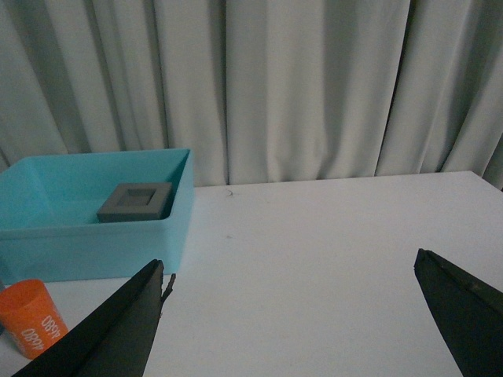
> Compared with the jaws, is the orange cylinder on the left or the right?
Looks like left.
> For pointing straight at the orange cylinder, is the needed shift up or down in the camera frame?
Move the hand down.
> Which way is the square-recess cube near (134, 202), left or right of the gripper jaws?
Pretty sure it's left.
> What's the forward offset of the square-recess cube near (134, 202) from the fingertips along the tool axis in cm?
Around 33.2 centimetres to go.
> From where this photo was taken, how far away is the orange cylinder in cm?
Depth: 32.1 centimetres.
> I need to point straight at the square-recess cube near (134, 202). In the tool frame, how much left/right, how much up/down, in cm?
The gripper should go 19.0 centimetres to the left and 18.4 centimetres down.
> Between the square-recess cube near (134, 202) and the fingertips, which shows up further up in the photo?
In the photo, the square-recess cube near (134, 202) appears further up.
